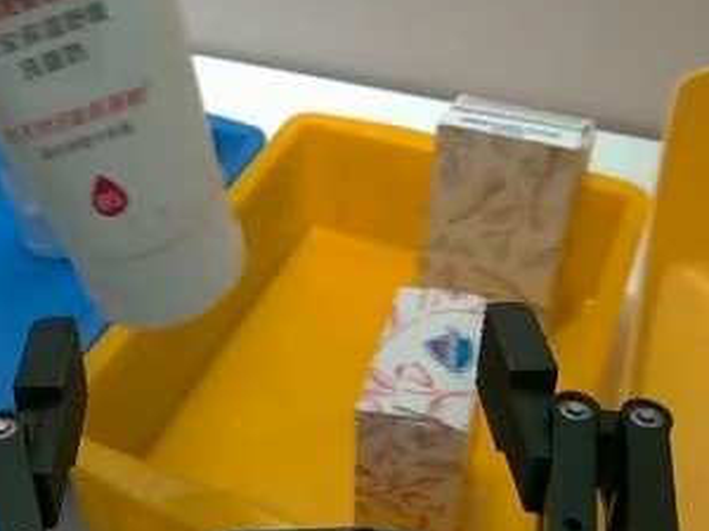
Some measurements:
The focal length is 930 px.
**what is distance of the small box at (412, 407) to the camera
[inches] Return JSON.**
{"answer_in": 10.4}

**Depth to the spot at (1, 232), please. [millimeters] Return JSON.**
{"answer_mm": 482}

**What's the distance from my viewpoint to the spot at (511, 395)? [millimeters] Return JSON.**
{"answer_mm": 169}

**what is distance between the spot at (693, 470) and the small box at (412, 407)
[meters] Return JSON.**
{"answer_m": 0.186}

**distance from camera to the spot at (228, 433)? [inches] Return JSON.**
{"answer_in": 15.4}

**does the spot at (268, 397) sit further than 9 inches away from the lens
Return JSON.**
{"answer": true}

